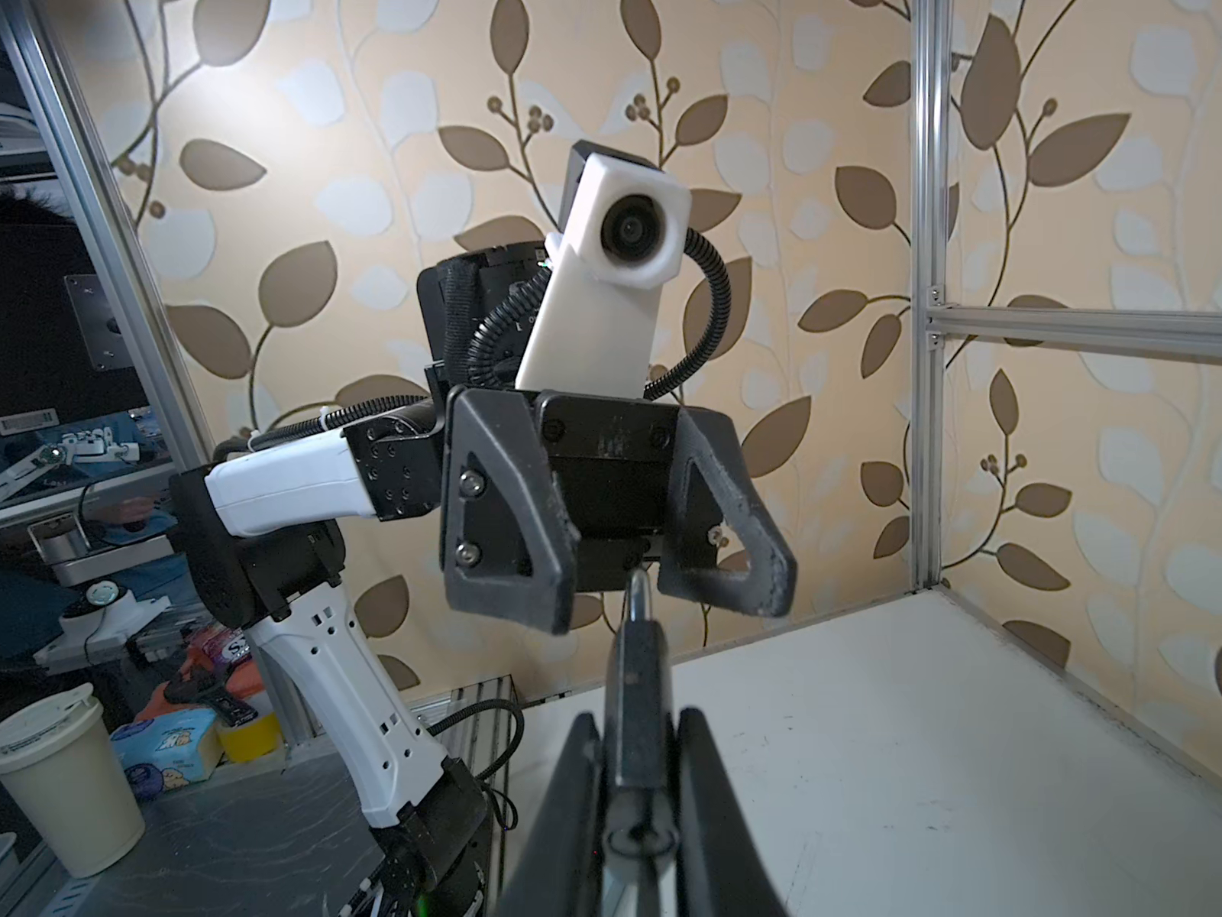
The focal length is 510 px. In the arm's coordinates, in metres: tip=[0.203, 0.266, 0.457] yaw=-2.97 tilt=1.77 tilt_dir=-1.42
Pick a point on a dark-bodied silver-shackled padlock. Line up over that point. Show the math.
Dark-bodied silver-shackled padlock: pixel (635, 698)
Going straight down, the gripper lands at: (635, 739)
Gap right in the image ≈ 0.002 m
Gap up in the image ≈ -0.004 m
Image right, in the arm's axes = (cos(yaw), sin(yaw)) = (cos(-2.97), sin(-2.97)) = (-0.985, -0.171)
Image up, in the arm's axes = (-sin(yaw), cos(yaw)) = (0.171, -0.985)
Move = gap right × image right + gap up × image up = 0.002 × (-0.985, -0.171) + (-0.004) × (0.171, -0.985) = (-0.003, 0.004) m
New position = tip + move = (0.203, 0.266) + (-0.003, 0.004) = (0.200, 0.270) m
Length of the move = √((-0.003)² + 0.004²) = 0.005 m
Lined up before the move (within 0.02 m)? 0.005 < 0.02, so yes
